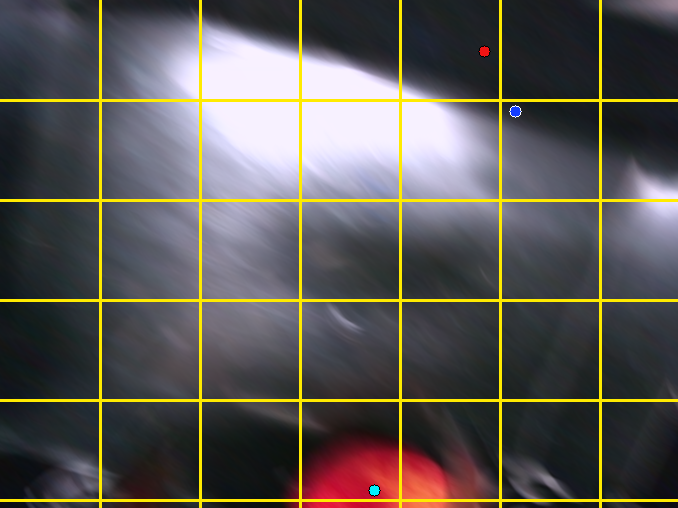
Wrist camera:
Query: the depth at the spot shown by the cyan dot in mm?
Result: 175 mm
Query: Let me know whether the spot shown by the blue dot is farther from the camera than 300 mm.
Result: No
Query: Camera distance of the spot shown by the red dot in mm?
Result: 177 mm
